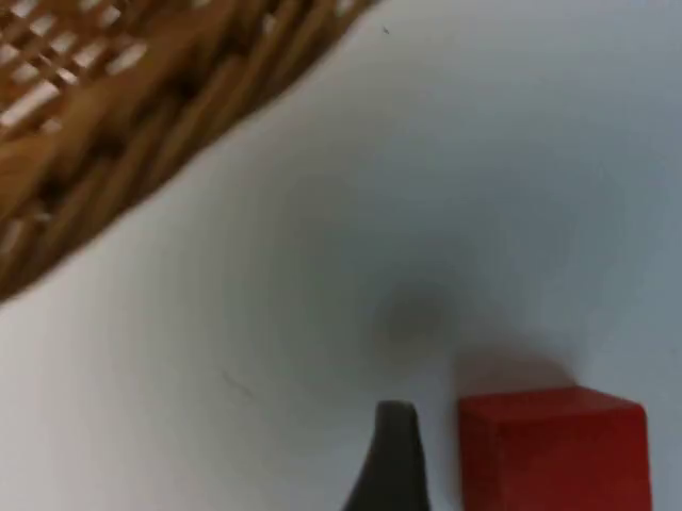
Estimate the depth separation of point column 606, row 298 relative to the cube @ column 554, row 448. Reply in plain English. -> Approximately 5.7cm.
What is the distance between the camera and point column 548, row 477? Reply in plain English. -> The depth is 20.8cm.
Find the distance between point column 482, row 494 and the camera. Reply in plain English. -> Depth: 22.9cm.
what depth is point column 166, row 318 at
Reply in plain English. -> 25.2cm or so.
